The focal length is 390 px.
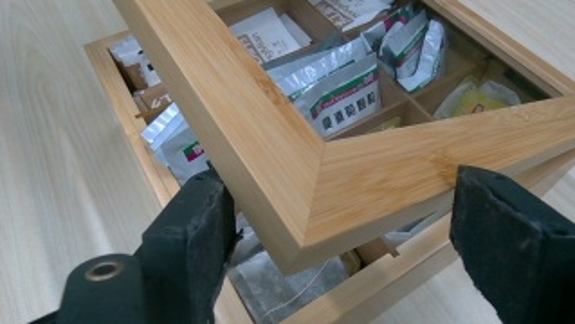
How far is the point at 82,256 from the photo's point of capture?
0.838 feet

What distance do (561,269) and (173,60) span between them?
101mm

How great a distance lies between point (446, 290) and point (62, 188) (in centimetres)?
27.0

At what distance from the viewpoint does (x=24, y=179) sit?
0.955ft

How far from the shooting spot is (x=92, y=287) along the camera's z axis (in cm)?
6.2

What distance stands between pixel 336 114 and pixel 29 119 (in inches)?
9.98

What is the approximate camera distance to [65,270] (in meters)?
0.251

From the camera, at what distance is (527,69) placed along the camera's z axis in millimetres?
235

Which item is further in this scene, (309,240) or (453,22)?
(453,22)

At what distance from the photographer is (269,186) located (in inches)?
3.40

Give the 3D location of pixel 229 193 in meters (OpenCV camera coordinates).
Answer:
(-0.014, 0.008, 0.095)

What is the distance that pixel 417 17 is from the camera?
0.832ft

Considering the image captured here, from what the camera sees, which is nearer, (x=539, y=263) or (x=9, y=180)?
(x=539, y=263)

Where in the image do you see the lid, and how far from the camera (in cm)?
[226,103], 10.0 cm

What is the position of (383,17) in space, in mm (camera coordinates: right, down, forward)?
(68, -102, 273)

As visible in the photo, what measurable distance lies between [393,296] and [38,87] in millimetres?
333

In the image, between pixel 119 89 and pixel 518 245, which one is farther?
pixel 119 89

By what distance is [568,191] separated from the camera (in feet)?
0.900
